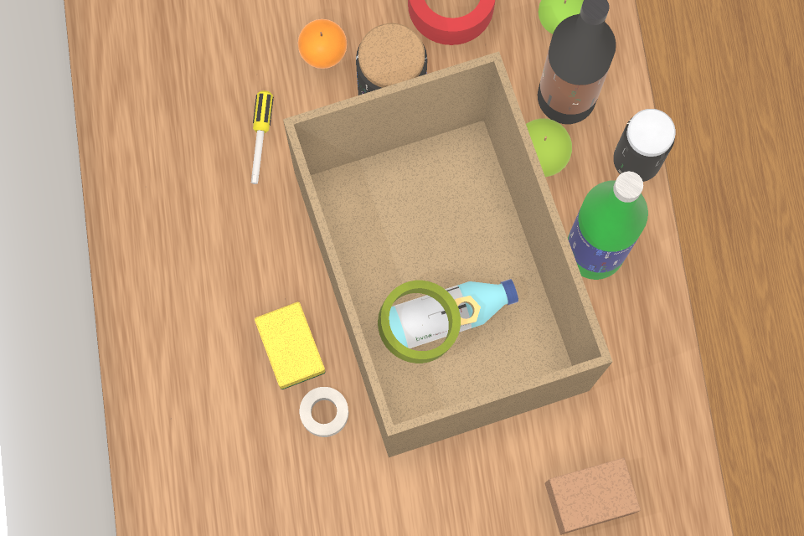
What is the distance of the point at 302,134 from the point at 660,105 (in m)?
1.197

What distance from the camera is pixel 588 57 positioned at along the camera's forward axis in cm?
184.1

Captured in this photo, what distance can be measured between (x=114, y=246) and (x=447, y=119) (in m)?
0.447

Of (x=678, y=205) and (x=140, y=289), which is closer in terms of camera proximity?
(x=140, y=289)

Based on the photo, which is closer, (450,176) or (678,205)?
(450,176)

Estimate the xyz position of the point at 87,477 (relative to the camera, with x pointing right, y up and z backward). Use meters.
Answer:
(-0.351, -0.234, -1.785)

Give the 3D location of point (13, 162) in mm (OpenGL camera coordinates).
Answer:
(-391, 106, -1610)

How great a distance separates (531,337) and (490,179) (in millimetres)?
209

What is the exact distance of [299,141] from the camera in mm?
1879

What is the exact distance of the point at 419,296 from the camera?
78.43 inches

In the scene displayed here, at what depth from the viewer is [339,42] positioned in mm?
2017

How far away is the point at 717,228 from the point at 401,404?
1.073 metres

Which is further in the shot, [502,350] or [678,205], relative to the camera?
[678,205]

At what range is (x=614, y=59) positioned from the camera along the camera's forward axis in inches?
81.33

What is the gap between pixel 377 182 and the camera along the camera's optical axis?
2.025 meters

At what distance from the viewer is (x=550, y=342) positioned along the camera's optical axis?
6.495 feet

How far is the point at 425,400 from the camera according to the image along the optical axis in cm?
196.3

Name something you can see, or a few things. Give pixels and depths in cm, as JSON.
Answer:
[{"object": "bottle", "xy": [433, 318], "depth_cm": 193.0}]
